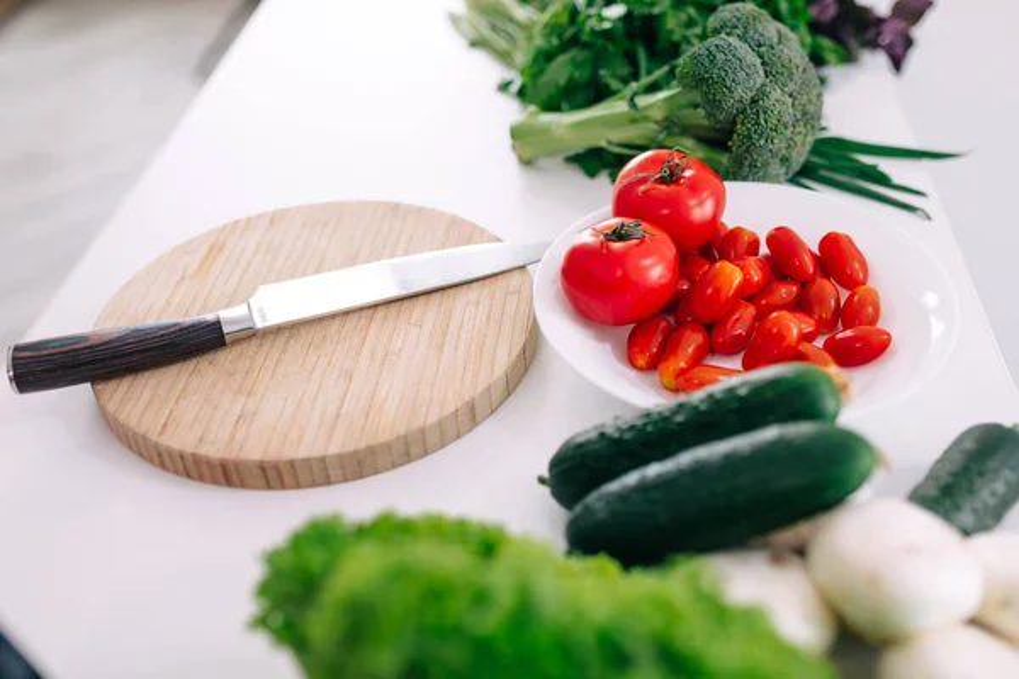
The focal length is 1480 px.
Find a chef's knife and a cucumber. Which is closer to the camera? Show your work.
Chef's knife: at (252, 314), depth ≈ 84.2 cm
Cucumber: at (722, 491), depth ≈ 64.5 cm
Comparison: 64.5 < 84.2
Closer to the camera: cucumber
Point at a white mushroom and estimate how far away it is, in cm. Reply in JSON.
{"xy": [894, 569], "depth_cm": 61.5}
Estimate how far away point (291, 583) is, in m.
0.599
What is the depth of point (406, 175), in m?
1.046
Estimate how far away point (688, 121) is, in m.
0.982
